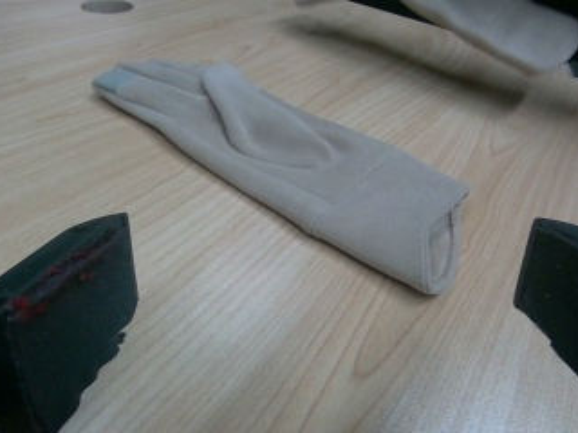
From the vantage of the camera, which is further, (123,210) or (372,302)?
(123,210)

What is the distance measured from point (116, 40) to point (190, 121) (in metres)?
0.160

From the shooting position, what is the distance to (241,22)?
1.303ft

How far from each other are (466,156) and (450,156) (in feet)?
0.037

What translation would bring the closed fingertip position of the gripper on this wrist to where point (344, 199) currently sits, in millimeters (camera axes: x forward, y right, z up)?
(84, 18, 16)

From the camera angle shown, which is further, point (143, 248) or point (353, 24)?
point (353, 24)

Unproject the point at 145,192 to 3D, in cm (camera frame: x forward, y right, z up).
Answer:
(19.3, -7.1, 1.2)

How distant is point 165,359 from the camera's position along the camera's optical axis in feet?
0.431

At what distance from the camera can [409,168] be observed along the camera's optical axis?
22.0cm

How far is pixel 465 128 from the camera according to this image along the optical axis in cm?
27.3

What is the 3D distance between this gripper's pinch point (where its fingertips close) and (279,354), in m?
0.049

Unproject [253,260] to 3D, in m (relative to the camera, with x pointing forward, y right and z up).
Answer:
(0.168, -0.015, -0.019)

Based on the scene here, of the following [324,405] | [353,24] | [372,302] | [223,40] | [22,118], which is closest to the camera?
[324,405]

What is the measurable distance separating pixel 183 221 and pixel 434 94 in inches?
9.11

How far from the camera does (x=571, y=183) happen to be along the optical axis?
0.768 feet

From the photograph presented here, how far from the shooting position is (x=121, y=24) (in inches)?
14.28

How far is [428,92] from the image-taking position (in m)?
0.312

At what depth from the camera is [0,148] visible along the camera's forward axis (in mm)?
208

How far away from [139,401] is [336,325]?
0.234 feet

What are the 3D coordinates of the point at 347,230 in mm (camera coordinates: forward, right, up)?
(180, 27, -6)

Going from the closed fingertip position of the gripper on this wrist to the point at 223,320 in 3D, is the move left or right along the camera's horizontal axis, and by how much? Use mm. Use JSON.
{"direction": "left", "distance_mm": 34}

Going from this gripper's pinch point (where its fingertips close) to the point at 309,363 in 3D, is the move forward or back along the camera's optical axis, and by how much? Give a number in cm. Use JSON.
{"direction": "forward", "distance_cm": 2.2}

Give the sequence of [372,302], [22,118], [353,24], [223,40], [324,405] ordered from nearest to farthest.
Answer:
[324,405] < [372,302] < [22,118] < [223,40] < [353,24]

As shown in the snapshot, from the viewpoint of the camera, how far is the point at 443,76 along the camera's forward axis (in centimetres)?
33.9

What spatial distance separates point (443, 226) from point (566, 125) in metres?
0.182

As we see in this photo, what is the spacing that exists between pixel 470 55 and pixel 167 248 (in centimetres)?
36.4
